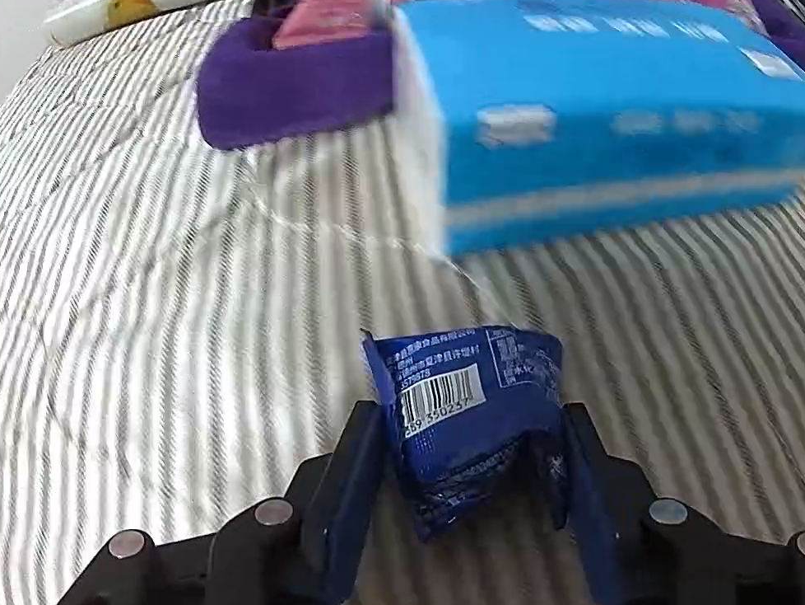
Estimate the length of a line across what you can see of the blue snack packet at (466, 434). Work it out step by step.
True size ~ 3.9 cm
Edges: (461, 330), (471, 507)
Size in pixels = sqrt((471 - 461)**2 + (507 - 330)**2) = 177 px
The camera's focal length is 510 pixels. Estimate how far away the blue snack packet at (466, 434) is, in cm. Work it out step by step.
Distance from the camera = focal length * true size / size in pixels = 510 * 3.9 / 177 = 11.2 cm
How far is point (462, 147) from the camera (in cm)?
12.3
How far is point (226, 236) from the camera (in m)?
0.166
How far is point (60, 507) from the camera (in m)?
0.101
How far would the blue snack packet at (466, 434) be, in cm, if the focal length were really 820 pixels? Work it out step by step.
Distance from the camera = focal length * true size / size in pixels = 820 * 3.9 / 177 = 18.1 cm
